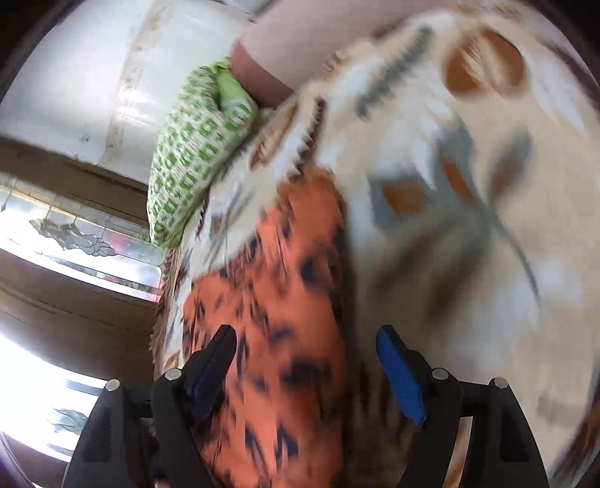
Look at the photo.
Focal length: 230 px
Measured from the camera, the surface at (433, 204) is 15.3 cm away.
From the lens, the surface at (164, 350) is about 56.7 cm away.
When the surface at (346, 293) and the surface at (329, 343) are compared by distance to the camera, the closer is the surface at (329, 343).
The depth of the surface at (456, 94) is 15.2 cm.
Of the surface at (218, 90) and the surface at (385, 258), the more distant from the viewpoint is the surface at (218, 90).
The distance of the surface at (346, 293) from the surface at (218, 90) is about 64.3 cm.
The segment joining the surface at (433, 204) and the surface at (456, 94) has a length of 14.6 cm.
